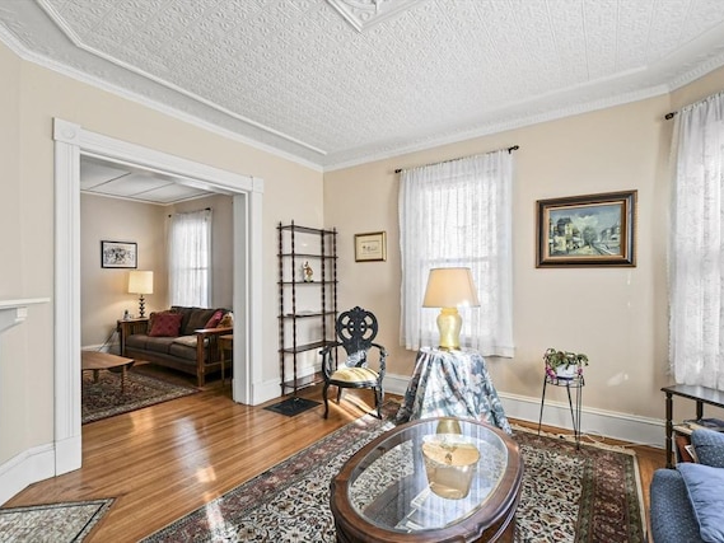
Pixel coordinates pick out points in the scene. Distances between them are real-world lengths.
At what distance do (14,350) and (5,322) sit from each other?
0.39 metres

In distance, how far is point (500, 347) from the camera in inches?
134

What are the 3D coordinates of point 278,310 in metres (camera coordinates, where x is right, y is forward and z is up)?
(-0.94, 4.11, -0.44)

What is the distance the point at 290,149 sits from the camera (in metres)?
4.09

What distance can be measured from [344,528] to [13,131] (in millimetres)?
2814

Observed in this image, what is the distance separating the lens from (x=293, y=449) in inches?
110

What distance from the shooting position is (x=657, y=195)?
2.82m

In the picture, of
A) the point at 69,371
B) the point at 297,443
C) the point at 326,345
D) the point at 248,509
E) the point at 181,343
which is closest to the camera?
the point at 248,509

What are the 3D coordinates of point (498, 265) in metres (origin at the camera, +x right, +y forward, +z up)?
(1.24, 3.41, 0.06)

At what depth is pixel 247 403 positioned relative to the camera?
379 centimetres

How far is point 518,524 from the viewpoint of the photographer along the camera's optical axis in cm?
192

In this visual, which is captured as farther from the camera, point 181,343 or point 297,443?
point 181,343

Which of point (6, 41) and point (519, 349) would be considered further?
point (519, 349)

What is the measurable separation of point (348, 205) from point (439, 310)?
1.72 meters

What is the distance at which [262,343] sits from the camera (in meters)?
3.90

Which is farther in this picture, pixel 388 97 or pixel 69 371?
pixel 388 97

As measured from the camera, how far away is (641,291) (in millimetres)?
2882

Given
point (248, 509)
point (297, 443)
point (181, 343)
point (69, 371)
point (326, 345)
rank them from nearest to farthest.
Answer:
point (248, 509) → point (69, 371) → point (297, 443) → point (326, 345) → point (181, 343)

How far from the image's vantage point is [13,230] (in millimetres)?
2184

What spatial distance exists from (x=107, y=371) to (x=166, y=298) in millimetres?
1842

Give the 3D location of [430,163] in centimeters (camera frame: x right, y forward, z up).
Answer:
(72, 392, 114)

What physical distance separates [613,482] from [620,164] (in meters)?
2.29

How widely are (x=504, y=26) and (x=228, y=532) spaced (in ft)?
10.2
